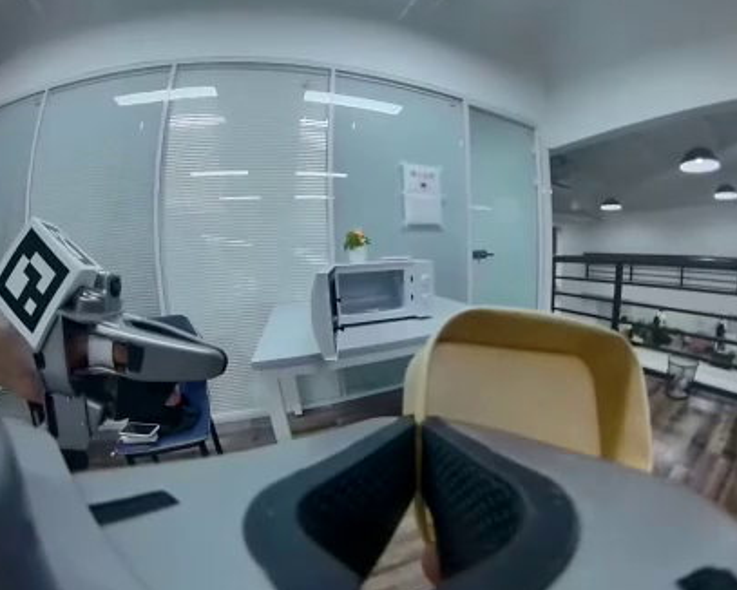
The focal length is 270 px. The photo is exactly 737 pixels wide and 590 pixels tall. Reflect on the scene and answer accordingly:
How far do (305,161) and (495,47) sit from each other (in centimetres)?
226.0

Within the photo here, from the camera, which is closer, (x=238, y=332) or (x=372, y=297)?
(x=372, y=297)

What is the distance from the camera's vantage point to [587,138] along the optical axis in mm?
1797

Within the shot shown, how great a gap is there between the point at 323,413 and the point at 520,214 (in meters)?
2.391

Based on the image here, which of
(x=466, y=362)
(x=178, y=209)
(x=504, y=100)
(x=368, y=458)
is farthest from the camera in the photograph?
(x=504, y=100)

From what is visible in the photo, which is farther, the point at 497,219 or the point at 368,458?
the point at 497,219

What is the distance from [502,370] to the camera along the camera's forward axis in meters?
0.150

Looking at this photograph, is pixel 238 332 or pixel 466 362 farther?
pixel 238 332

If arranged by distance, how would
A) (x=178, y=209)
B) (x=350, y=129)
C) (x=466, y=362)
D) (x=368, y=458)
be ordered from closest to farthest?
1. (x=368, y=458)
2. (x=466, y=362)
3. (x=178, y=209)
4. (x=350, y=129)

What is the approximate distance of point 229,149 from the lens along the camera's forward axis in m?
1.561

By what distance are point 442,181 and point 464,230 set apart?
43.4 centimetres

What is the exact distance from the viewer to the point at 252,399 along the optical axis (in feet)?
5.954

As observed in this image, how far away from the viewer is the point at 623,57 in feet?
3.902

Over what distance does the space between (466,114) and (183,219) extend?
2.240 metres

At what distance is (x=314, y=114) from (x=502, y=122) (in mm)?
1713

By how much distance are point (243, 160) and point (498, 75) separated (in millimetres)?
2394

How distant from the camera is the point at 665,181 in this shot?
234.6 cm

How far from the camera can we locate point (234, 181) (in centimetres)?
160.4

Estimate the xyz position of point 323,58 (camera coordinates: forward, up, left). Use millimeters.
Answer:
(1598, 1673, 402)

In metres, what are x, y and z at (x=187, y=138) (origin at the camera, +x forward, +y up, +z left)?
(1.478, 0.950, 1.185)

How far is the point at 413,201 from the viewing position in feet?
6.297

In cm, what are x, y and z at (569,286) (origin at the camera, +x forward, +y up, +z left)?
(297.8, 8.2, -262.5)

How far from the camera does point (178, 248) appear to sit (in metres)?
1.572
